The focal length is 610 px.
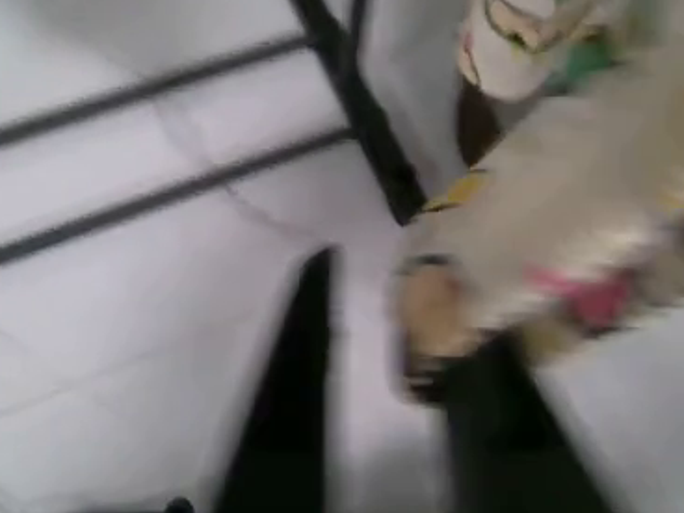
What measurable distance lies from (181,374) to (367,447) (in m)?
0.209

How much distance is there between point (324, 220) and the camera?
71.1cm

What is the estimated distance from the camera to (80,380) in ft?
2.028

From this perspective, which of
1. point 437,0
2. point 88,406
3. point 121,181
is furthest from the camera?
point 437,0

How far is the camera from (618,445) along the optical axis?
0.649m

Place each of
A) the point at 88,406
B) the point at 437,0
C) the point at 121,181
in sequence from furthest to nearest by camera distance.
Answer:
1. the point at 437,0
2. the point at 121,181
3. the point at 88,406

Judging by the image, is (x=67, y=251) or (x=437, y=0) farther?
(x=437, y=0)

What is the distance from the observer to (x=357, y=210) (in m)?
0.719

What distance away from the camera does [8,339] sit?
0.624m

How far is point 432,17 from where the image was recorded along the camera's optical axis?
0.841m

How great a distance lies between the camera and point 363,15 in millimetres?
647

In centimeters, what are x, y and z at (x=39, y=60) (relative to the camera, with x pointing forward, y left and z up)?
(75.0, 37.5, 24.4)

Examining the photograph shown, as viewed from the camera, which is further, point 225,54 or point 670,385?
point 225,54

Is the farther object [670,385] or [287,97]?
[287,97]

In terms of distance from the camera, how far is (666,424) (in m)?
0.662

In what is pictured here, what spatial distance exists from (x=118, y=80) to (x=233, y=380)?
1.315 feet

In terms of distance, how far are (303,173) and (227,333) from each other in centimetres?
21.2

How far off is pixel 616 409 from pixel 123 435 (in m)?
0.523

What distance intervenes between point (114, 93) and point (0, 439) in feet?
1.351

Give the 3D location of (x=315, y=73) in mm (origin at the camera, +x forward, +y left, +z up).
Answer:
(779, 34, 232)

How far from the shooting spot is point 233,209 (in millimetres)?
703

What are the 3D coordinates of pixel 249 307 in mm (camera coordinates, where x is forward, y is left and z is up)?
(666, 101, -57)

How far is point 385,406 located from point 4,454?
38.7 centimetres
